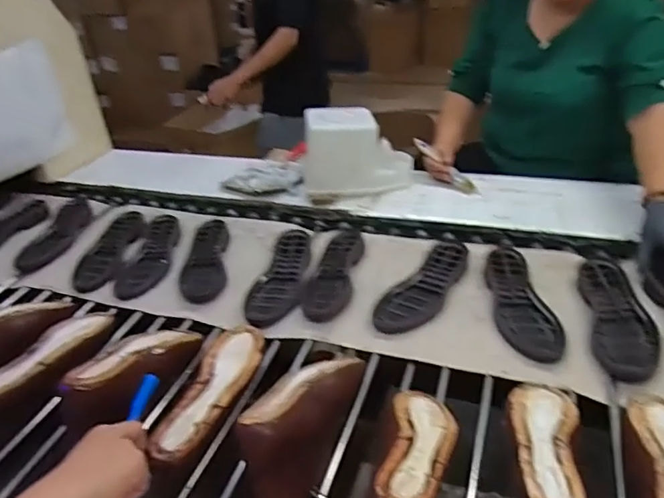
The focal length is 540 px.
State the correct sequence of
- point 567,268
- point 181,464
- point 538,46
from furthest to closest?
point 538,46
point 567,268
point 181,464

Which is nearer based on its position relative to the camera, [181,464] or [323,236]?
[181,464]

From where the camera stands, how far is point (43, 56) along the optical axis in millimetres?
1393

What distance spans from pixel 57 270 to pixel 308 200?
0.59 m

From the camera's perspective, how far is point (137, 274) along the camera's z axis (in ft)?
3.63

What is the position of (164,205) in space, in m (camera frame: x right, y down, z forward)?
(-0.438, -0.115, 1.412)

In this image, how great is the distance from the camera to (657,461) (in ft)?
1.89

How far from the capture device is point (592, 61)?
1184mm

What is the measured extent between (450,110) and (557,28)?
304mm

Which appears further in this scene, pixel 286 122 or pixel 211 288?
pixel 286 122

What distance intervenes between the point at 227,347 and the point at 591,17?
40.52 inches

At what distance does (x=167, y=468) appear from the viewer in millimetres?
684

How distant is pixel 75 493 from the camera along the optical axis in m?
0.44

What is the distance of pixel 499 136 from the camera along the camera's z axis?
54.19 inches

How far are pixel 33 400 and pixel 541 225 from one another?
37.32 inches

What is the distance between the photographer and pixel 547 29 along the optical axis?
122.4 centimetres

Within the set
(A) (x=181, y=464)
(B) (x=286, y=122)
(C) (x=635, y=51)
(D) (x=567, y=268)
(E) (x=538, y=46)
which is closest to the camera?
(A) (x=181, y=464)

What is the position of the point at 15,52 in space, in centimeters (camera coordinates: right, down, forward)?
(-77.2, -48.0, 131.3)

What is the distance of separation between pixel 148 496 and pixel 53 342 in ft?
1.03

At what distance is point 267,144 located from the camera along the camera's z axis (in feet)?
6.91

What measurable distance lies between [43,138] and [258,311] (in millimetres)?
922

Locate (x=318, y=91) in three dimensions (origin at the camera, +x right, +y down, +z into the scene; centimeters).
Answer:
(-5.6, -67.9, 231.6)
